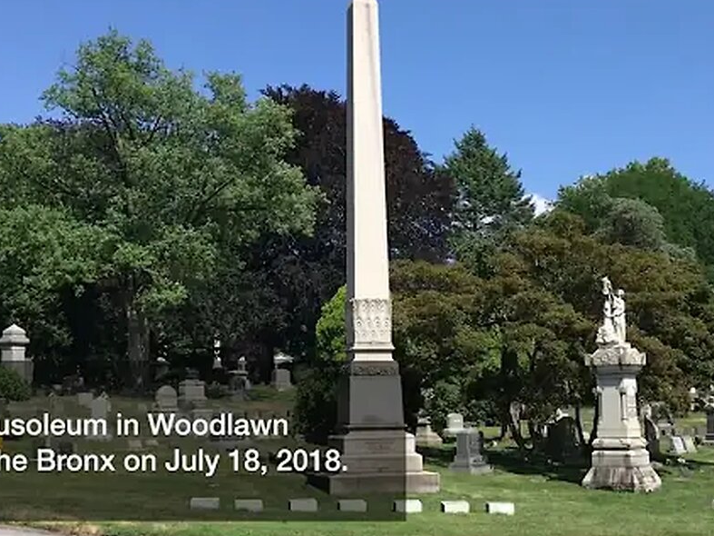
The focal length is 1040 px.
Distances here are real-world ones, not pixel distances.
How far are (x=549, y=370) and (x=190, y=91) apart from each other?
23631 mm

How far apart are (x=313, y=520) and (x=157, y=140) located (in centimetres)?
3073

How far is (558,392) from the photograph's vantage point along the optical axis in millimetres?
26995

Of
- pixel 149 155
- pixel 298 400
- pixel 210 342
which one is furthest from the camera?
pixel 210 342

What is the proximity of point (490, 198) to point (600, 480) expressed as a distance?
56.9m

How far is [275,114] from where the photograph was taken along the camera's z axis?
4453 centimetres

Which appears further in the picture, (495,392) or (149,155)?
(149,155)

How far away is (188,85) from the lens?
44.1m

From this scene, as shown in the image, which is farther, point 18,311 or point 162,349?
point 162,349

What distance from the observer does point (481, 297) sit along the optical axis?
26.9 metres

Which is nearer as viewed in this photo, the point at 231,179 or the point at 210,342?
the point at 231,179

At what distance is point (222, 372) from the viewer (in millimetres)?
53710

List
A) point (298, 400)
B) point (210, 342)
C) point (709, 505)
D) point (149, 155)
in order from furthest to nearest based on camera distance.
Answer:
point (210, 342) > point (149, 155) > point (298, 400) > point (709, 505)

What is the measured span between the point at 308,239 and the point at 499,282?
984 inches

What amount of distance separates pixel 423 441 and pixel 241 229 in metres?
16.8

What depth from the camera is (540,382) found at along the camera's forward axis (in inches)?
1055

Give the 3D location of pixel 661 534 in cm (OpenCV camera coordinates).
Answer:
(448, 391, 1516)

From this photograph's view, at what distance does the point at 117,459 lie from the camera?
2225cm

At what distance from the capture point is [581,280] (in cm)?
2769

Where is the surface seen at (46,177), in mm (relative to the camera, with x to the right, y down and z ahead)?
(-12691, -3703, 42850)

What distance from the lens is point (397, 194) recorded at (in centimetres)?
5277

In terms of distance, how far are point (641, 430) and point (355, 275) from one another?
384 inches

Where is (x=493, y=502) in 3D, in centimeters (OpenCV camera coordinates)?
(237, 408, 1806)
